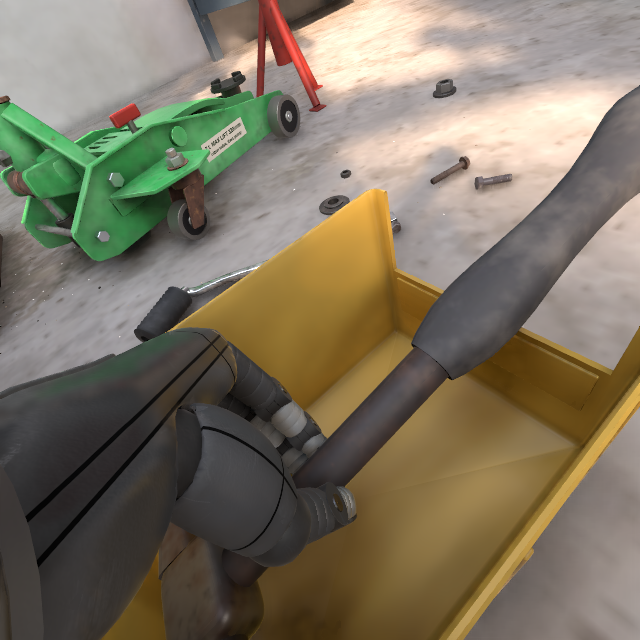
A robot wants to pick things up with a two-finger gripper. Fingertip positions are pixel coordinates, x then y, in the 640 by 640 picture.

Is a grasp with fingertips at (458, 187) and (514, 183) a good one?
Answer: No

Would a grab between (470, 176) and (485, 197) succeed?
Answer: Yes

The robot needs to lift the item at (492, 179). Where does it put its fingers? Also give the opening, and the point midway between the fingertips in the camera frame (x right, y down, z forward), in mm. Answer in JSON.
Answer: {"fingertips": [[483, 173], [488, 198]], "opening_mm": 55, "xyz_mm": [181, -147, 382]}

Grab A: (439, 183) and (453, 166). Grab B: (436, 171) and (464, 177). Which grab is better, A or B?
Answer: B

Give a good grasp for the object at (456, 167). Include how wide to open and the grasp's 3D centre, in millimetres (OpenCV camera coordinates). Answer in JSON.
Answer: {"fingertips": [[438, 165], [462, 182]], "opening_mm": 56, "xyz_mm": [155, -175, 417]}

